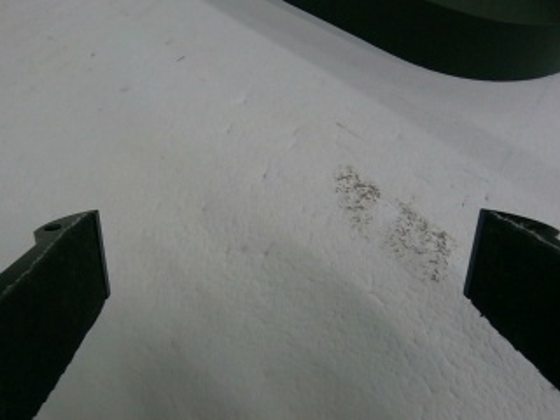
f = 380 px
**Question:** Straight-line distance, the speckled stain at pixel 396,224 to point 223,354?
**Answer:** 7.7 cm

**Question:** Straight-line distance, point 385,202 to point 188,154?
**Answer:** 8.0 cm

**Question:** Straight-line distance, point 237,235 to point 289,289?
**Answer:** 2.7 cm

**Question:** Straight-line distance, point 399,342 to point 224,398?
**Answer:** 5.6 cm

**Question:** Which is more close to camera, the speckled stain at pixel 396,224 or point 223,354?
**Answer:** point 223,354

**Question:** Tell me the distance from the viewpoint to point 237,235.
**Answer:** 13.6 cm

